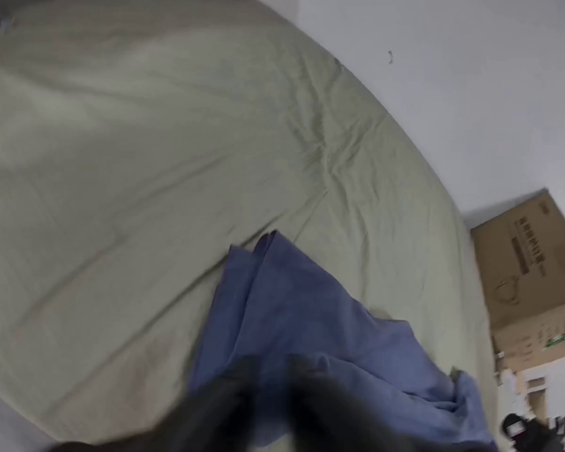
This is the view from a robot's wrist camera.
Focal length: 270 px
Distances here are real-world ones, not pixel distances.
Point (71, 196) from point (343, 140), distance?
44.1 centimetres
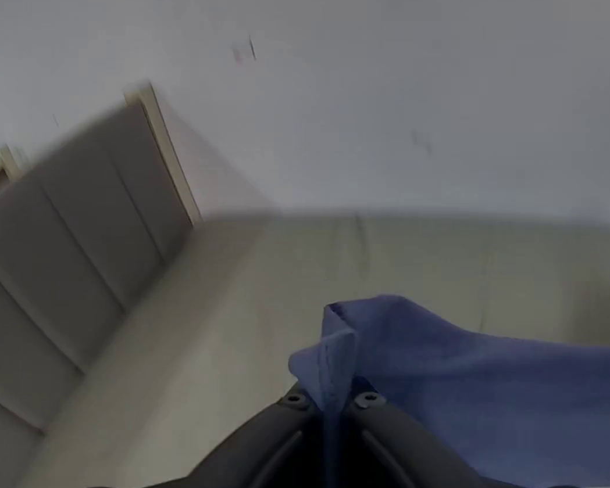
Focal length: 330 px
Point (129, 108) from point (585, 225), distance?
101.2 centimetres
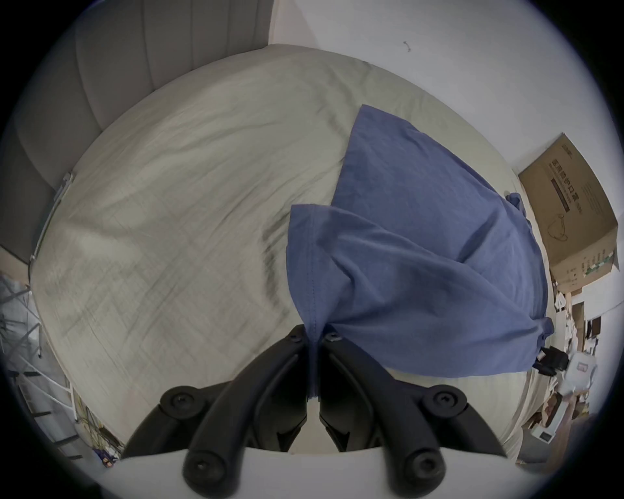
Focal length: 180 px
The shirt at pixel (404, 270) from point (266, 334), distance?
14.7 centimetres
